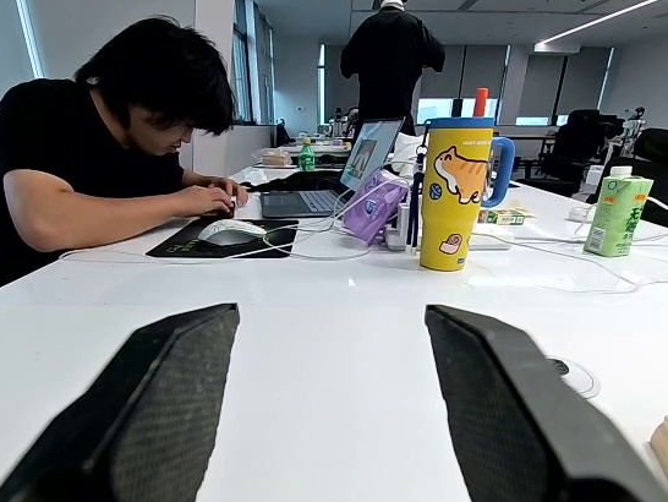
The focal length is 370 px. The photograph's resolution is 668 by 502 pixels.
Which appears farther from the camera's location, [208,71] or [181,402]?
[208,71]

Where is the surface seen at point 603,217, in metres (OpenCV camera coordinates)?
(0.446, -0.054, 0.632)

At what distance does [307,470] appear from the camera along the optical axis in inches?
8.35

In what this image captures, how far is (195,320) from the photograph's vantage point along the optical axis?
0.077m

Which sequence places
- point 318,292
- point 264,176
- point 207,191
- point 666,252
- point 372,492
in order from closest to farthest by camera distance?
point 372,492 < point 318,292 < point 666,252 < point 207,191 < point 264,176

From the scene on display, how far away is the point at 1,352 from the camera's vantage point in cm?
32.8

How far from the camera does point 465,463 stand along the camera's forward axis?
0.074 metres

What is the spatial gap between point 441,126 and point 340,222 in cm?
38.5

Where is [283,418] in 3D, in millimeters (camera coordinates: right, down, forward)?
(-36, 120, 254)

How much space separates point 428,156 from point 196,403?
0.522 m

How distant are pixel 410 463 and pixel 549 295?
350 millimetres

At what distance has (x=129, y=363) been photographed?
6.2 centimetres

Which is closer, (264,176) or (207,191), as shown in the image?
(207,191)

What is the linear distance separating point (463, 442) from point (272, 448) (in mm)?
188

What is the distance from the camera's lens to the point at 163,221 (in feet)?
2.524

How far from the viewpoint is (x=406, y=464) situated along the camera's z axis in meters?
0.218

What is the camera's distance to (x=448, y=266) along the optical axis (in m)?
0.560

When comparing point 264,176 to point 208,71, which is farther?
point 264,176

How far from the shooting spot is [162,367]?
61 millimetres

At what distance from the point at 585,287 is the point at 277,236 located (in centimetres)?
51.1

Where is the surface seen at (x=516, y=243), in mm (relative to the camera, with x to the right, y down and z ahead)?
(342, -13, 705)

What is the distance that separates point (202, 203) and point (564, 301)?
70.3 centimetres

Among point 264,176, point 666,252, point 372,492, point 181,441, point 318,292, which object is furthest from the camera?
point 264,176
